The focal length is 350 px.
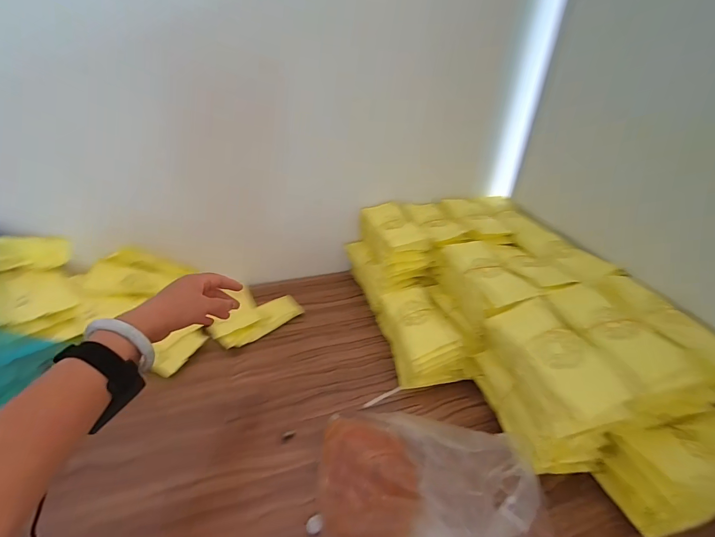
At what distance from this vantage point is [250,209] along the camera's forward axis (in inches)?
33.58

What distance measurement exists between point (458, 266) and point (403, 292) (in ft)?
0.363

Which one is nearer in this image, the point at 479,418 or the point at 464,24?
the point at 479,418

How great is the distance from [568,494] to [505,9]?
81.7 cm

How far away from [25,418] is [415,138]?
2.604ft

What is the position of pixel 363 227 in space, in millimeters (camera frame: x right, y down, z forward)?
(14, -91, 776)

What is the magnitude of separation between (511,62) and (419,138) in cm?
22.9

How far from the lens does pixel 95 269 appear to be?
2.144 ft

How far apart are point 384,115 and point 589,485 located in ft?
2.512

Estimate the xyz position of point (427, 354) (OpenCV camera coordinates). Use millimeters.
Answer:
(111, 137, 550)

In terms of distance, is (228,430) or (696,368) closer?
(696,368)

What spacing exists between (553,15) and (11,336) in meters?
1.050

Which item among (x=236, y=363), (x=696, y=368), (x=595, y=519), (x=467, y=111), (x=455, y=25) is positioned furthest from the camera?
(x=467, y=111)

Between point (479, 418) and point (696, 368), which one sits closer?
point (696, 368)

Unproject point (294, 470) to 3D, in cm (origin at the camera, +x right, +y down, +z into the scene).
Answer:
(-9.3, 29.7, 50.9)

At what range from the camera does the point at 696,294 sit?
0.573 m

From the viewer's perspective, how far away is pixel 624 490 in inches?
16.95

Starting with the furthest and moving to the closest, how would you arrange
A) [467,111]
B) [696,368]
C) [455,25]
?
[467,111], [455,25], [696,368]

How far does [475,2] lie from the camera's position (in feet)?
2.138

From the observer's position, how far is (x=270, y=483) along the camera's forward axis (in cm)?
49.7

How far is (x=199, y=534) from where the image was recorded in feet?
1.437

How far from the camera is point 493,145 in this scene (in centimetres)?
79.4

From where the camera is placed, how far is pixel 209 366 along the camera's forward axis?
60.2cm
